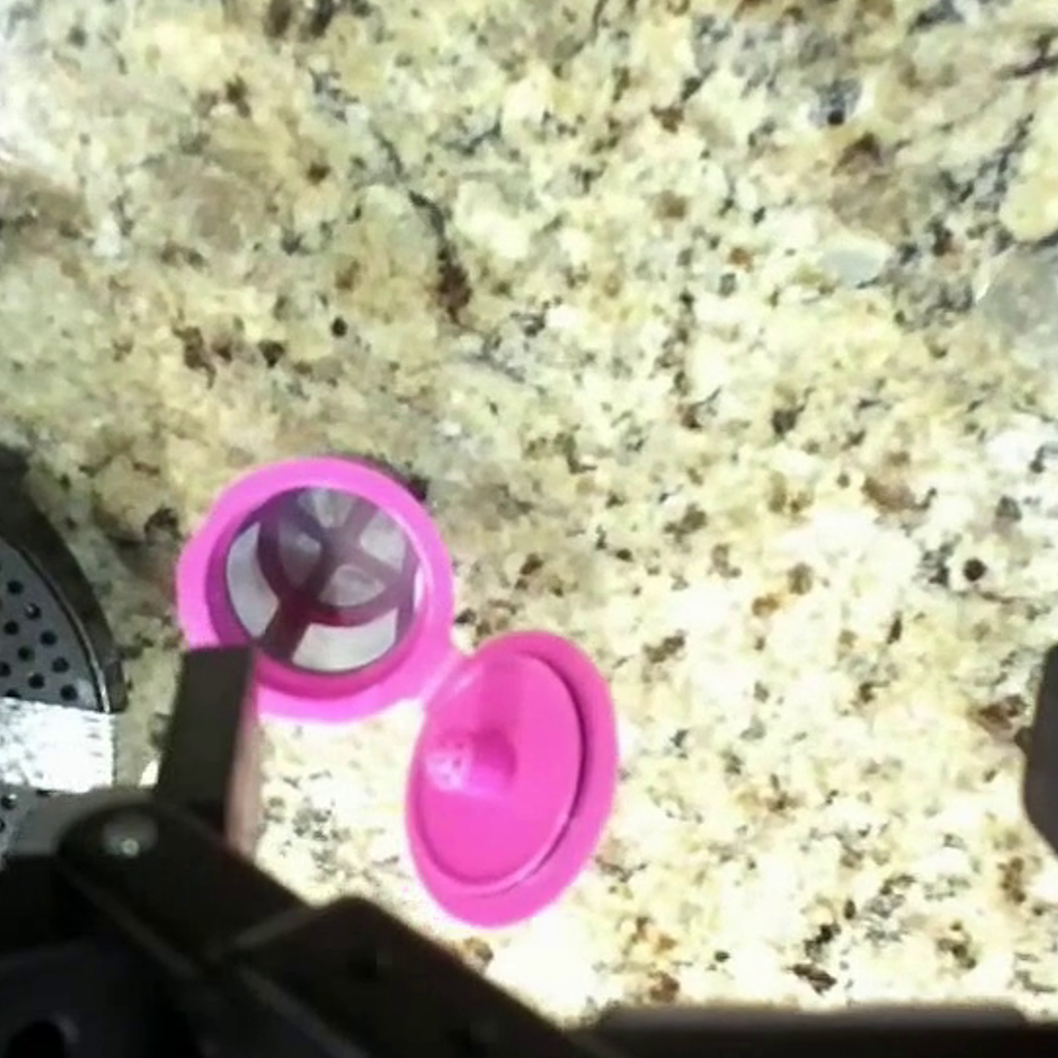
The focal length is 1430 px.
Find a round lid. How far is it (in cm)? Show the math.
Pixel: (520, 731)
Edge pixels: (511, 635), (511, 922)
Apparent size = 922 - 635 = 287 px
Actual size ~ 4.9 cm
Depth = focal length * actual size / apparent size = 1430 * 4.9 / 287 = 24.4 cm
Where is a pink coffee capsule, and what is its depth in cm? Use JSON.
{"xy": [311, 565], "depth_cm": 30.1}
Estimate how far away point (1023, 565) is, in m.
0.296
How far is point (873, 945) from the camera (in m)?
0.323
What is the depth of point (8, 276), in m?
0.302
